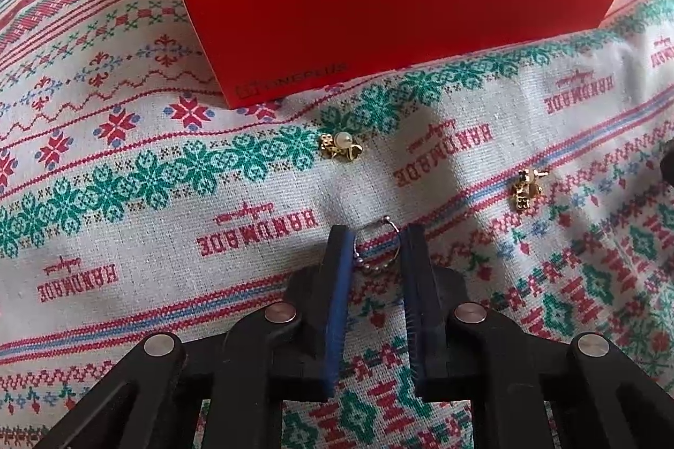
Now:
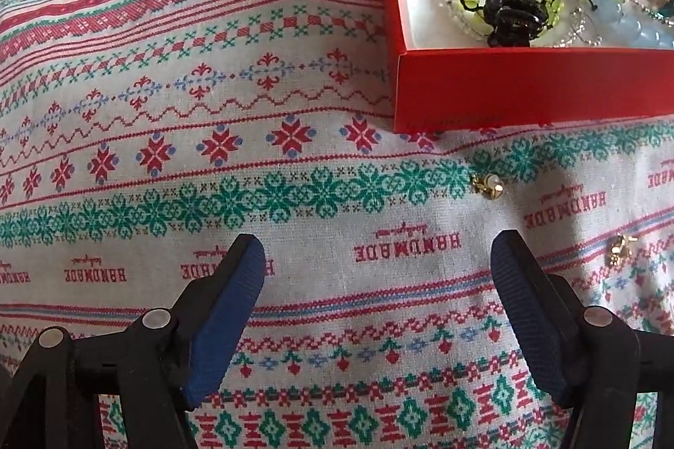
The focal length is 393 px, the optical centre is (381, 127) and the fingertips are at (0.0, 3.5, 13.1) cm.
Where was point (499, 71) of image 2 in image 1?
out of view
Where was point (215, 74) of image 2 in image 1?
[53, 83]
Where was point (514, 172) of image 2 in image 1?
[369, 124]
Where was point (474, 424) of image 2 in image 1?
[379, 434]
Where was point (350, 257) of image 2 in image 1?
[194, 251]
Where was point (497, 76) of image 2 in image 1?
[304, 2]
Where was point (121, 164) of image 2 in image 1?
out of view
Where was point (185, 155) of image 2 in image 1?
[25, 166]
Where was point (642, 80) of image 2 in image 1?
out of view
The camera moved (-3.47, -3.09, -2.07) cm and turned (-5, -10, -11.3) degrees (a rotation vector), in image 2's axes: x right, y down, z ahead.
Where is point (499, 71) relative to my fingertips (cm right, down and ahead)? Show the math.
In image 1: out of view, so can't triangulate
Depth ≈ 12.7 cm
Right of the camera = (x − centre x) × depth / focal length = (499 − 381) × 12.7 / 393 = 3.8 cm
Down from the camera = (y − centre y) × depth / focal length = (71 − 127) × 12.7 / 393 = -1.8 cm
Offset = (right, down, depth) − fingertips = (3.8, -1.8, 12.7) − (0.0, 3.5, 13.1) = (3.8, -5.3, -0.4) cm
Between the fingers? no
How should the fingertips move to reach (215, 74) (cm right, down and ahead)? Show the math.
In image 1: (53, 83)
Lens distortion: too large to triangulate
Depth ≈ 16.0 cm
Right of the camera ≈ -7.3 cm
Down from the camera ≈ -2.3 cm
Offset = (right, down, depth) − fingertips = (-7.3, -2.3, 16.0) − (0.0, 3.5, 13.1) = (-7.3, -5.8, 2.9) cm
Between the fingers? no
